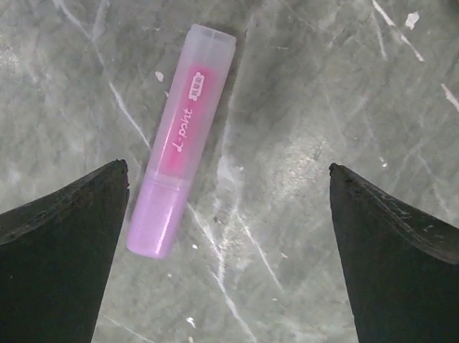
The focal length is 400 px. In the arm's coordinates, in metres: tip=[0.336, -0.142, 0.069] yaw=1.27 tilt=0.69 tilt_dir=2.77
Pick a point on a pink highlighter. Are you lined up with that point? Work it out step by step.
Pink highlighter: at (182, 134)
Where the gripper would land, going straight down: (226, 134)
Error right in the image ≈ -0.021 m
Error up in the image ≈ 0.004 m
Image right, in the arm's axes = (cos(yaw), sin(yaw)) = (cos(1.27), sin(1.27)) = (0.296, 0.955)
Image up, in the arm's axes = (-sin(yaw), cos(yaw)) = (-0.955, 0.296)
Move = error right × image right + error up × image up = -0.021 × (0.296, 0.955) + 0.004 × (-0.955, 0.296) = (-0.010, -0.019) m
New position = tip + move = (0.336, -0.142) + (-0.010, -0.019) = (0.326, -0.161) m
Length of the move = √((-0.010)² + (-0.019)²) = 0.021 m
Lined up (within 0.02 m)? 0.021 ≥ 0.02, so no
